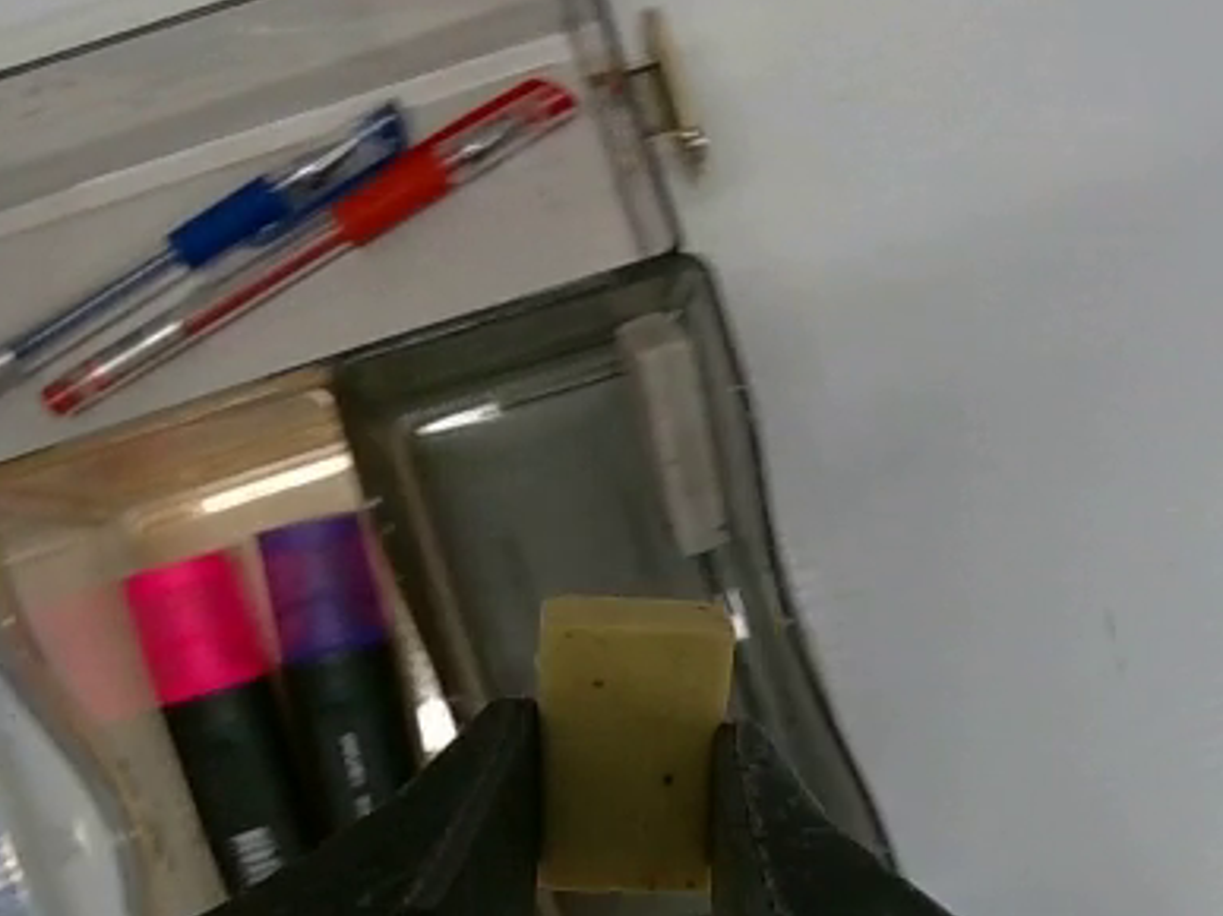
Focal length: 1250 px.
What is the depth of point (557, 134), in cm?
31.0
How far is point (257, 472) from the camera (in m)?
0.307
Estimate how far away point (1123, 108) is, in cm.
31.7
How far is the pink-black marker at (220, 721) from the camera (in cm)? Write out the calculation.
Physical size ≈ 2.6 cm
Edges: (171, 737), (280, 703)
Apparent size = √((280 − 171)² + (737 − 703)²) = 114 px
Distance from the camera = focal length × physical size / apparent size = 1250 × 2.6 / 114 = 28.5 cm
